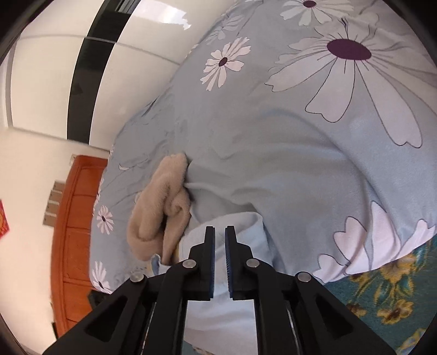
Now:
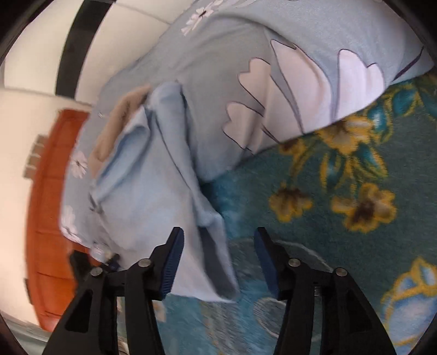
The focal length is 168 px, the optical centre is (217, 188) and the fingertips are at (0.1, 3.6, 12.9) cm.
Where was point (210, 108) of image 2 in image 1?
[302, 255]
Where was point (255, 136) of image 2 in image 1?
[337, 276]
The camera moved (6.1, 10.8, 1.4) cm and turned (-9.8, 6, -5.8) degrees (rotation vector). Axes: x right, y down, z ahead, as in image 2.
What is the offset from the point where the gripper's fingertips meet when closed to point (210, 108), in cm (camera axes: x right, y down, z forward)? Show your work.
In image 1: (302, 255)
Lens distortion: too large to triangulate
Estimated depth ≈ 12.7 cm
Right of the camera ≈ -0.6 cm
Down from the camera ≈ -6.6 cm
Offset = (right, down, depth) - fingertips = (-0.6, -6.6, 12.7) - (0.1, 3.6, 12.9) = (-0.7, -10.2, -0.2) cm
Between the fingers? no
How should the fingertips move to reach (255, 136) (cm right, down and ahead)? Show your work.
In image 1: (337, 276)
Lens distortion: too large to triangulate
Estimated depth ≈ 11.7 cm
Right of the camera ≈ 2.7 cm
Down from the camera ≈ -3.8 cm
Offset = (right, down, depth) - fingertips = (2.7, -3.8, 11.7) - (0.1, 3.6, 12.9) = (2.6, -7.4, -1.2) cm
Between the fingers? no
